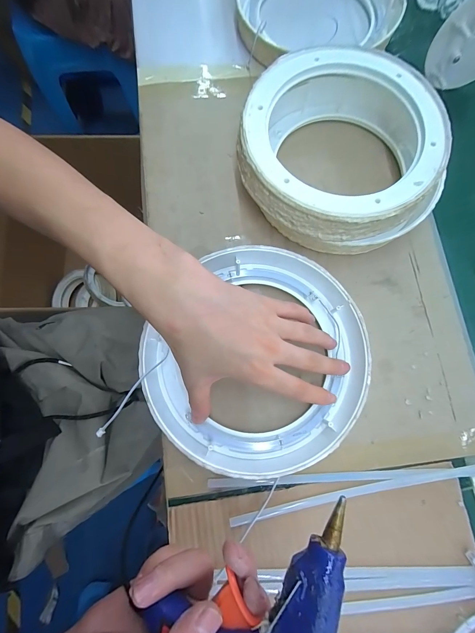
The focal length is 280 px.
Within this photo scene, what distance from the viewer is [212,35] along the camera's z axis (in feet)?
1.734

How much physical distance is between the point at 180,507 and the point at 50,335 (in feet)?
0.897

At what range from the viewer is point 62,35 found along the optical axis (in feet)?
2.319

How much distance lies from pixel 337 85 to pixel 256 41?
0.113 m

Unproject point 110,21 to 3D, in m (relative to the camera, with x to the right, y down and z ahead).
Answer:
(-0.311, -0.722, 0.685)

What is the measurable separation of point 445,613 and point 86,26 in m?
1.202

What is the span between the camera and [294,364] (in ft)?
0.813

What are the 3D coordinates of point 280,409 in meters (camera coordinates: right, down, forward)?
(0.043, 0.094, 0.284)

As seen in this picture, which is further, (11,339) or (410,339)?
(11,339)

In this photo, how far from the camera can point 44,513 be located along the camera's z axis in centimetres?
32.4

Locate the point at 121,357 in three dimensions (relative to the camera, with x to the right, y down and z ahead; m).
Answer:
(-0.160, 0.056, 0.384)

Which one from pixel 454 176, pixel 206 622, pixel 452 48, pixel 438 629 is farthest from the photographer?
pixel 454 176

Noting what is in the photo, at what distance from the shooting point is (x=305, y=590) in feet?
0.480

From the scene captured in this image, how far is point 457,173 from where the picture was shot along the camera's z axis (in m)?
0.409

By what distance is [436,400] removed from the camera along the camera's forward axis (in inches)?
11.42

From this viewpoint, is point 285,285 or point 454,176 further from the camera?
point 454,176

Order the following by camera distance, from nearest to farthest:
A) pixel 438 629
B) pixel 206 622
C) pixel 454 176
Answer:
pixel 206 622, pixel 438 629, pixel 454 176

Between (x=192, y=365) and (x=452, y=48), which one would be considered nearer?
(x=192, y=365)

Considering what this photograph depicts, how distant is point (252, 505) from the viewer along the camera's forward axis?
26.5 centimetres

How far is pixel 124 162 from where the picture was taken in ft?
2.544

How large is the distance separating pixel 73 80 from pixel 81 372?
3.085ft

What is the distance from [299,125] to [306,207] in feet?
0.538

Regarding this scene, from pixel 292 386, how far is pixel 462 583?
0.778 ft
